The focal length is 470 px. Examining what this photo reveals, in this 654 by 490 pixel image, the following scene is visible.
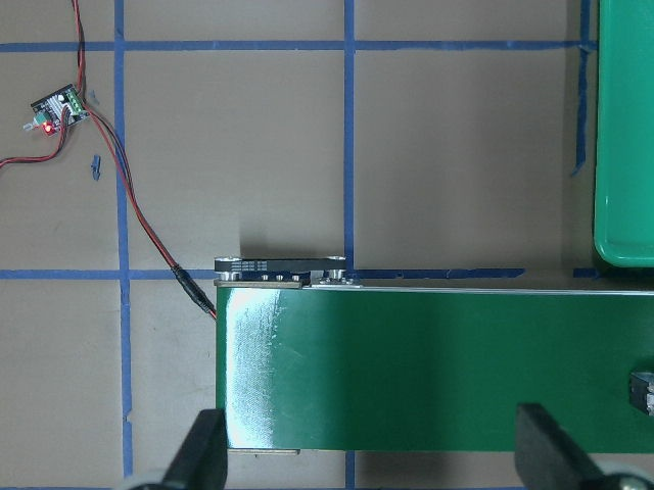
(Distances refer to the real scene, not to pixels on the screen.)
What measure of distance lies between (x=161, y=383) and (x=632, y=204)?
53.4cm

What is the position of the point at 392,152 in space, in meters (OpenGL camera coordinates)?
(0.066, 0.099, -0.497)

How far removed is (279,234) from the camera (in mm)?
502

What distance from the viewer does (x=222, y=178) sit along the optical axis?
1.638ft

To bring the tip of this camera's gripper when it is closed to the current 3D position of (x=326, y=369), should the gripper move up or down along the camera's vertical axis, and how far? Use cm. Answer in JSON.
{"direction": "down", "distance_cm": 5.4}

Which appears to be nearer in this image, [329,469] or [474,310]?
[474,310]

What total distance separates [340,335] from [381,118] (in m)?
0.228

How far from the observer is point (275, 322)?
0.431m

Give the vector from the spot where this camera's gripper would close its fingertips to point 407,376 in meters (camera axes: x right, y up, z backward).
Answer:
(0.058, -0.061, -0.272)

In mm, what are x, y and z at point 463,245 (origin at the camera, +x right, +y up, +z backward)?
(141, 1, -502)

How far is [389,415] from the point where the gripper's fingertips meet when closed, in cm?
29.4

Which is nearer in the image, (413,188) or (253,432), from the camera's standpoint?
(253,432)

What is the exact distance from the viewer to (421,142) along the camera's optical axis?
49.7cm

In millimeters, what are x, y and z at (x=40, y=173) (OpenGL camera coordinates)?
(-305, 78, -499)

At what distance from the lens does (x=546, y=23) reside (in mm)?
491

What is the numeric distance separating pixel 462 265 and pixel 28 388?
19.07 inches

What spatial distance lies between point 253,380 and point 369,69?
0.331 m

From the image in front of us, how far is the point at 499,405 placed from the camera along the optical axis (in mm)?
433

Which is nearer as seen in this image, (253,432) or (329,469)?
(253,432)

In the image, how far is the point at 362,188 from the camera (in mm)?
499

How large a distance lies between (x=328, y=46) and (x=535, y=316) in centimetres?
33.7

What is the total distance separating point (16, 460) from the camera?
20.20 inches

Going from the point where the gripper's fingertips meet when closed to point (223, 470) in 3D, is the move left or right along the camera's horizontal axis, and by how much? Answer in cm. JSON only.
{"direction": "left", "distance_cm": 4.4}

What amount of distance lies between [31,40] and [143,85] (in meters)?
0.127

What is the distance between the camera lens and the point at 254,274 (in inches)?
17.28
